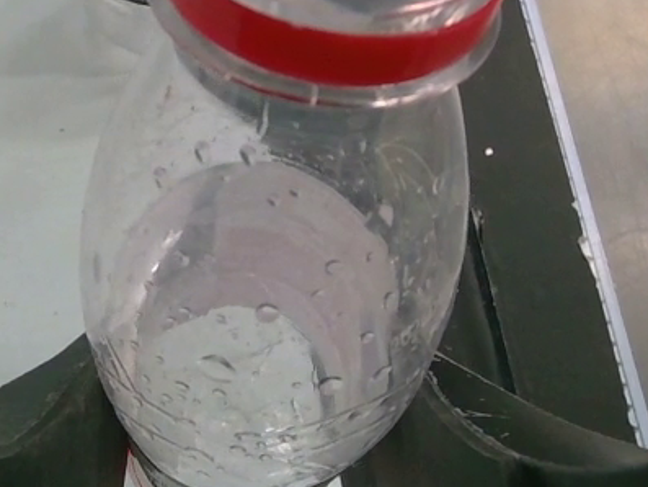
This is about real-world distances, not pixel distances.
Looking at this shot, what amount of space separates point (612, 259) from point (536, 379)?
0.078m

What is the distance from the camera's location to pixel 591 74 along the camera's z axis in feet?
1.191

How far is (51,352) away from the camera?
0.283 metres

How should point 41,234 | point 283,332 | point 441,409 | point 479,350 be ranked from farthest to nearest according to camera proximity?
point 479,350
point 41,234
point 441,409
point 283,332

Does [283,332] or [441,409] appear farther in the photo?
[441,409]

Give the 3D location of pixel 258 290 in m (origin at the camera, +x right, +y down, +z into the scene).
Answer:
(-0.007, 0.005, 0.066)

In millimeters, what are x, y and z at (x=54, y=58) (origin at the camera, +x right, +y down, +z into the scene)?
(-133, -92, 304)

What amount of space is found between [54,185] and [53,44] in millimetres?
72

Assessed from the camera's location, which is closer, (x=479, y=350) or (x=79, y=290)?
(x=79, y=290)

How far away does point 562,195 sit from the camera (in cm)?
34.5

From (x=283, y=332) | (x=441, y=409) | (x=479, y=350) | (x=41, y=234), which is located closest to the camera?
(x=283, y=332)

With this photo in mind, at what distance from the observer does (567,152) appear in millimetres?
351

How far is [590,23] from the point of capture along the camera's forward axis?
14.49 inches

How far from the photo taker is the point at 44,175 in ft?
0.965

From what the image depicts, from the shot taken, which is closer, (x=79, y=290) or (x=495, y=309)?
(x=79, y=290)

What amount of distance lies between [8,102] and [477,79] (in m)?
0.239

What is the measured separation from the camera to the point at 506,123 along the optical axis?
34.5cm

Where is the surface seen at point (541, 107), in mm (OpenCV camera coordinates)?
(115, -72, 351)

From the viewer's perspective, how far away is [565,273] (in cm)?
33.8

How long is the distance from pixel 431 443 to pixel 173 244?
4.9cm

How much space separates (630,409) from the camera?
33.6cm

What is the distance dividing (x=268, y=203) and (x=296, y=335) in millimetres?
15

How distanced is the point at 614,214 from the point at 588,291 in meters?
0.045
